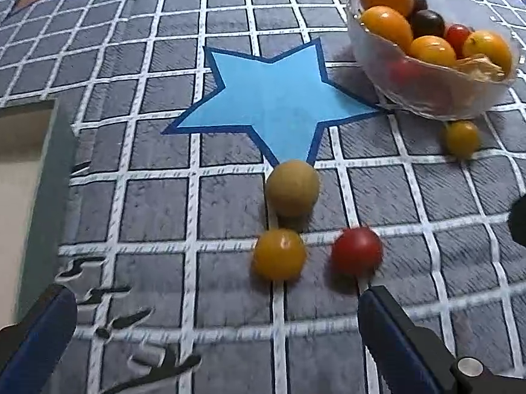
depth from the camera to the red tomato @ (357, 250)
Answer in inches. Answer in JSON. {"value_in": 5.6}
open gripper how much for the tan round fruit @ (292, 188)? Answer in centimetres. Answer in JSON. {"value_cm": 2.5}
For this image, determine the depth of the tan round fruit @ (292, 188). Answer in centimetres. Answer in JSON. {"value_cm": 16.2}
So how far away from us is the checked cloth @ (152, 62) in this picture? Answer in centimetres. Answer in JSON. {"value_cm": 25.4}
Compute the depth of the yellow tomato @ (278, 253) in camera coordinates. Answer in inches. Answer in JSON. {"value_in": 5.9}
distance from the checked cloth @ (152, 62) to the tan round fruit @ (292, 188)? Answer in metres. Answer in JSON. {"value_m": 0.151}
